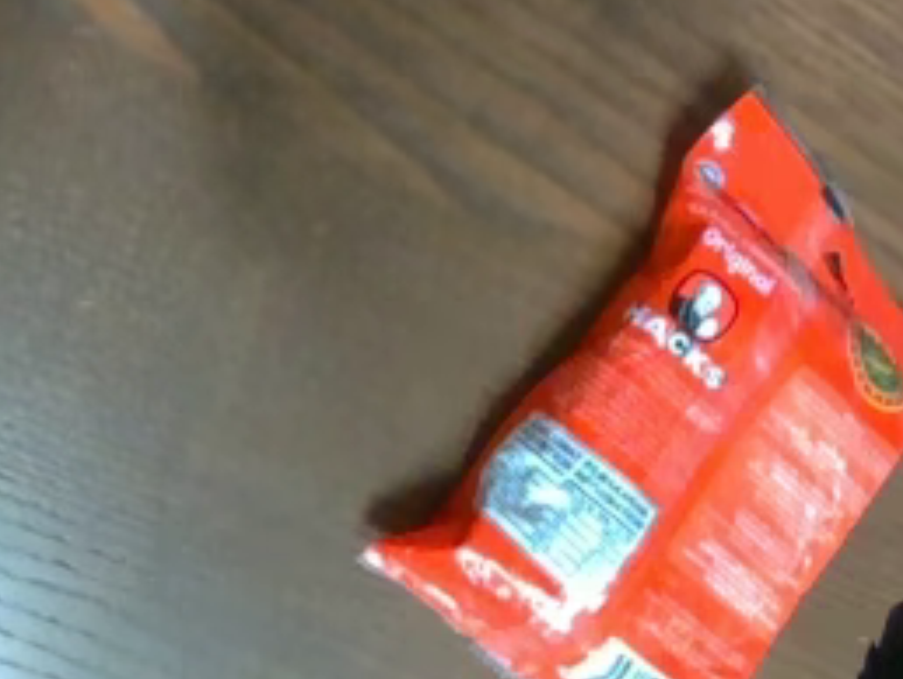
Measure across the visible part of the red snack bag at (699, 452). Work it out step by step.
Actual size: about 15.6 cm
Edges: (519, 677), (859, 254)
Apparent size = sqrt((859 - 519)^2 + (677 - 254)^2) = 543 px
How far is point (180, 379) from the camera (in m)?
0.30
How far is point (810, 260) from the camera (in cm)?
32.5
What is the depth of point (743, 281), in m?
0.30
